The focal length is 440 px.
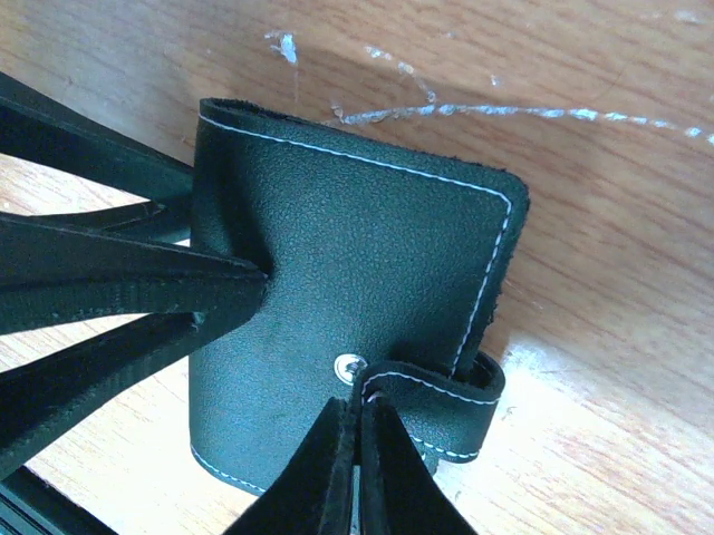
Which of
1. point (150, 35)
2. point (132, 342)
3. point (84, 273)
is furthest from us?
point (150, 35)

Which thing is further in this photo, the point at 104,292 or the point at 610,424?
the point at 610,424

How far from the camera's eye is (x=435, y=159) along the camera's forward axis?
0.251 feet

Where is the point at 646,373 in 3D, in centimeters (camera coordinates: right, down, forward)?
(6.3, 2.4, 9.4)

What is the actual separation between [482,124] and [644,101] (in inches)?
1.11

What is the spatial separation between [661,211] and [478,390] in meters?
0.05

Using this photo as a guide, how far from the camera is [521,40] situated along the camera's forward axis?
8.1 centimetres

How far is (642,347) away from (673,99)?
50mm

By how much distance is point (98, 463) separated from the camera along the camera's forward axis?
0.20m

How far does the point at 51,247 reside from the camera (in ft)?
0.21

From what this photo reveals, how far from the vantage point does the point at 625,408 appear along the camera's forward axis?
0.10 meters

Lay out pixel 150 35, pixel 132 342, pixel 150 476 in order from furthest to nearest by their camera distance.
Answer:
1. pixel 150 476
2. pixel 150 35
3. pixel 132 342

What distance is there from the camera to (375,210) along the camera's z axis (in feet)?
0.27

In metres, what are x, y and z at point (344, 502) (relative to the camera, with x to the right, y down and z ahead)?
(-0.002, 0.031, 0.056)

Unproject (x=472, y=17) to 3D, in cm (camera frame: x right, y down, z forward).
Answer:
(2.2, -4.8, 8.3)

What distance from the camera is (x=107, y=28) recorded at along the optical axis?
115mm

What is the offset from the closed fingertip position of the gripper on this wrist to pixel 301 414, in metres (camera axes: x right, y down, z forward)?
(-0.015, 0.004, 0.012)

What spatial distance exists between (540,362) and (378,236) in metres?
0.05

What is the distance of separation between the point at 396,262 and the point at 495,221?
2.0 cm

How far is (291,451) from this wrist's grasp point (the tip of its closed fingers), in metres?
0.03

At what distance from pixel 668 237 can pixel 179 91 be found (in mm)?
118

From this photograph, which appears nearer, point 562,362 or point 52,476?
point 562,362

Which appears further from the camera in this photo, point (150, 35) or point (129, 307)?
point (150, 35)

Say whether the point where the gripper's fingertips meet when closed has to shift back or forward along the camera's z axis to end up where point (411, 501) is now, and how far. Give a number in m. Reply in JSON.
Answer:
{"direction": "back", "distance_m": 0.041}

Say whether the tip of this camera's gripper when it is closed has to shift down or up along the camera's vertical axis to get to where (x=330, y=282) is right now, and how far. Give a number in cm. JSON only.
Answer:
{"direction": "up", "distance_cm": 2.9}

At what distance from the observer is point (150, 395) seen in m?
0.17

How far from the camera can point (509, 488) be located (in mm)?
119
